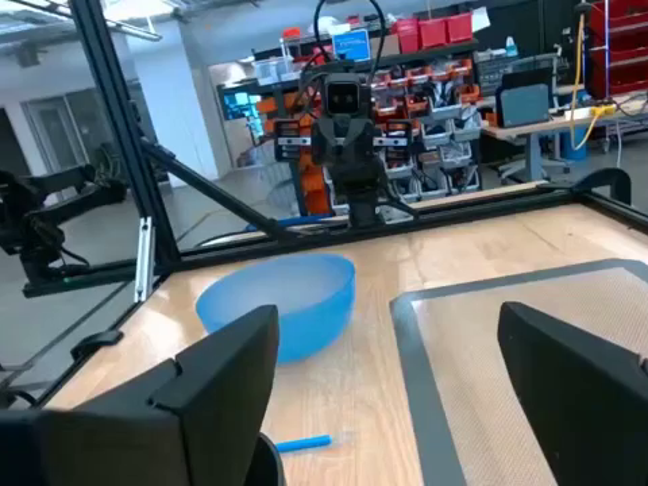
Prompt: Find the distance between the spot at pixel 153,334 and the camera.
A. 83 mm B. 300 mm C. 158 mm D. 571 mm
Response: D.

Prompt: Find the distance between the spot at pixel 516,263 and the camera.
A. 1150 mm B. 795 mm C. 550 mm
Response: C.

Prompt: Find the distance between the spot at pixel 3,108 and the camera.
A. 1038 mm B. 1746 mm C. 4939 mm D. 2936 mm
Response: C.

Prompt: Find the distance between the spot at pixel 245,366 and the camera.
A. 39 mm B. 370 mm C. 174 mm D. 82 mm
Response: D.

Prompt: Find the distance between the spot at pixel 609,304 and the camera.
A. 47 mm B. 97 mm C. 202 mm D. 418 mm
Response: D.

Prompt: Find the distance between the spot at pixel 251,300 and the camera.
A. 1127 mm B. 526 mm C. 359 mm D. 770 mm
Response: B.

